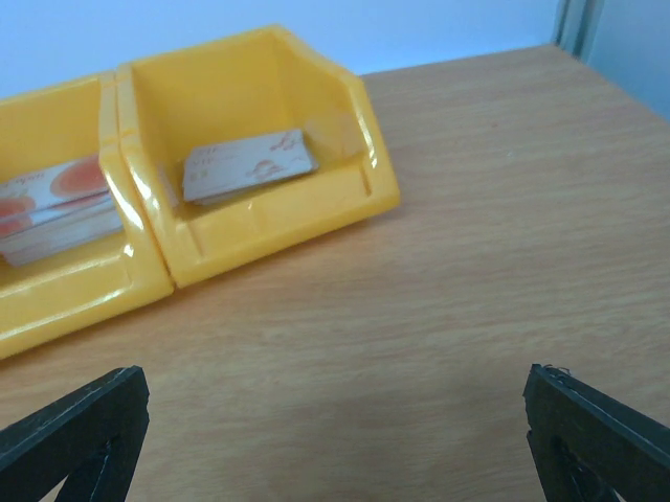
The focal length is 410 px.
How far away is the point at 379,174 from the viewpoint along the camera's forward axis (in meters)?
0.21

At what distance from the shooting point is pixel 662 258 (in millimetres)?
197

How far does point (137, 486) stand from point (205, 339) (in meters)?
0.07

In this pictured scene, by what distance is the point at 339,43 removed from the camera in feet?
1.38

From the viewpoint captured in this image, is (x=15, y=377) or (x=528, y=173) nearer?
(x=15, y=377)

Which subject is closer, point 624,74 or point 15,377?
point 15,377

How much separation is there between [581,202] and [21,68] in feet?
1.69

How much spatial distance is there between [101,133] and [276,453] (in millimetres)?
170

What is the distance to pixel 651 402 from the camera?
15.0cm

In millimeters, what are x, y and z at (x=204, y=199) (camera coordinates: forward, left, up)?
(272, 84, 32)

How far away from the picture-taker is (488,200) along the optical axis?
24.7cm

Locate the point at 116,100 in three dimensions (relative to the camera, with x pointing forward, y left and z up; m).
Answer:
(0.233, 0.123, 0.084)

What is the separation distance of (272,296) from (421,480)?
110 mm

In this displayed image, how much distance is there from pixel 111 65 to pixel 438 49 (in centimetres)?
33.9

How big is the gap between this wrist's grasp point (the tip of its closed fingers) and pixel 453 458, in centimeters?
7.7

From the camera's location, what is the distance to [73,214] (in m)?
0.25

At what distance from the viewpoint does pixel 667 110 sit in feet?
1.01

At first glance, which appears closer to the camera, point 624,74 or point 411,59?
point 624,74

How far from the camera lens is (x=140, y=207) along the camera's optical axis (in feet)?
0.60

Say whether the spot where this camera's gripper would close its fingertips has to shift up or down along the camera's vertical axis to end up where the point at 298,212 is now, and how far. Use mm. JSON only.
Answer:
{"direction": "up", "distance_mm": 51}

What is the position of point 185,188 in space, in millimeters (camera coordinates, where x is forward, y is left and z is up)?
(282, 100, 41)

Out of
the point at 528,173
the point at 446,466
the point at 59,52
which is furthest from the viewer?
the point at 59,52

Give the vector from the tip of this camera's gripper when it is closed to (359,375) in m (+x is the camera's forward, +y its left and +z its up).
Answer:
(0.079, -0.011, -0.020)

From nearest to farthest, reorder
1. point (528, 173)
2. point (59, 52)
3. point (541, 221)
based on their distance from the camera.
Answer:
point (541, 221), point (528, 173), point (59, 52)

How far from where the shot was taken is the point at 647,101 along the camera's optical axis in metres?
0.33

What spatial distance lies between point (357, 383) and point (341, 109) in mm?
141

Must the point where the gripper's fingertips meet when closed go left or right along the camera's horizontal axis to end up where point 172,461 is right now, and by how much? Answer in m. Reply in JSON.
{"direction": "left", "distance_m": 0.063}
